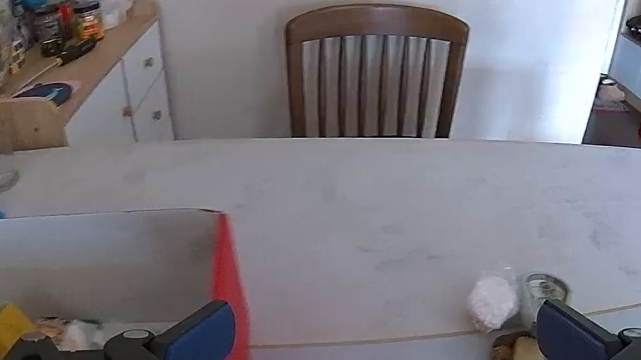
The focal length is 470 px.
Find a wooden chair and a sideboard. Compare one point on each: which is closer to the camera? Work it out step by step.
Wooden chair: at (376, 69), depth ≈ 117.4 cm
Sideboard: at (98, 69), depth ≈ 70.9 cm
Depths: 70.9 < 117.4
Closer to the camera: sideboard
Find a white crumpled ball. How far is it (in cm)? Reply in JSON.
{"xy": [492, 301], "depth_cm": 35.6}
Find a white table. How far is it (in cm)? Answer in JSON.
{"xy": [423, 200], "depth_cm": 49.9}
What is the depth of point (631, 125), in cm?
254.8
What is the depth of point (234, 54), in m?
1.13
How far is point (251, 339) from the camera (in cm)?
33.9
